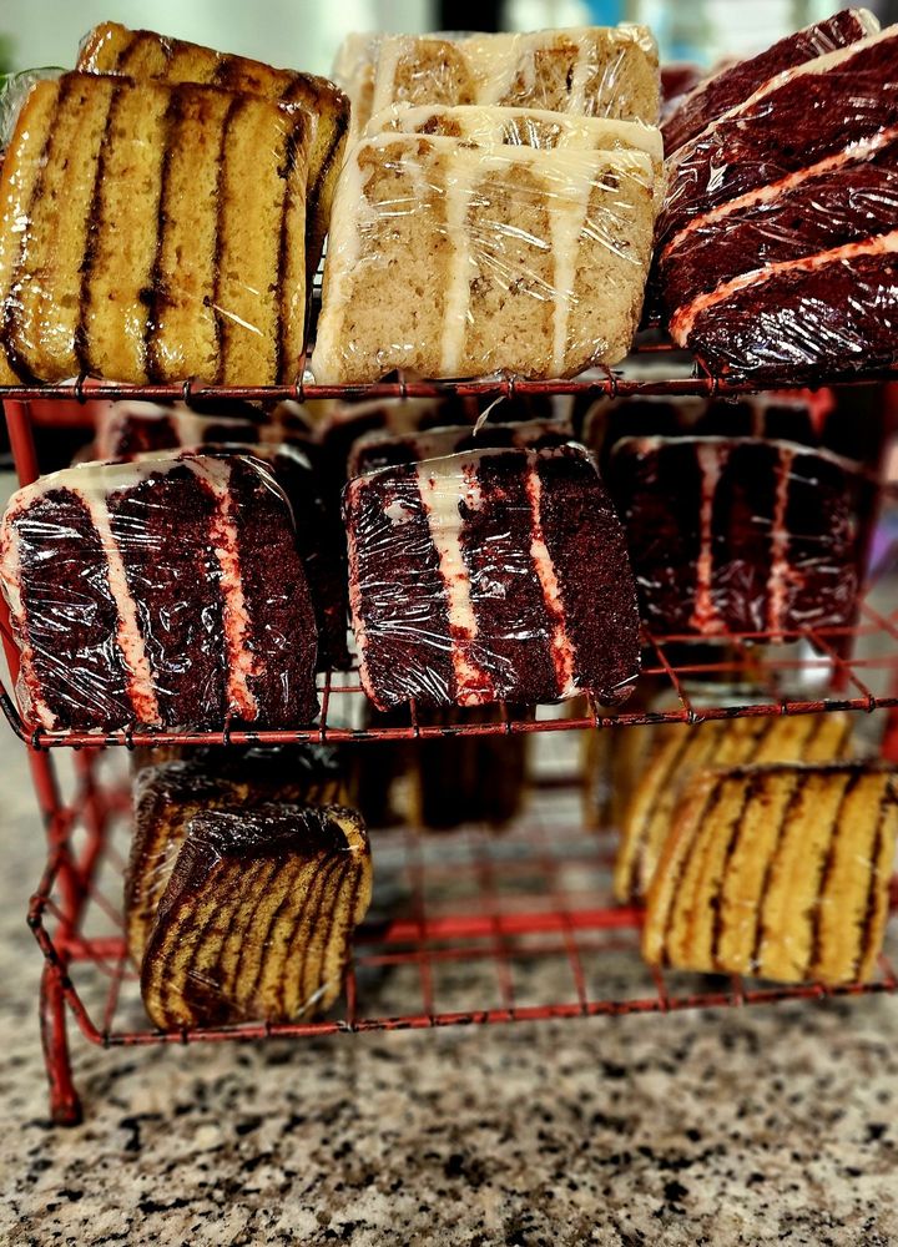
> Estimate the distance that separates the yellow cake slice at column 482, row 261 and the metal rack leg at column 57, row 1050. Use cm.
Roughly 30.1 centimetres.
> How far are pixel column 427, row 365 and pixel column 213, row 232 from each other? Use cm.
I'd say 7.2 centimetres.
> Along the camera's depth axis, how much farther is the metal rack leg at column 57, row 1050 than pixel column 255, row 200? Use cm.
That's about 7.0 centimetres.
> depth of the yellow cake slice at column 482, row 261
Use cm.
Around 36.5 centimetres.
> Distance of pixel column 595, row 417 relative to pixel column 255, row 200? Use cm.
17.9 centimetres
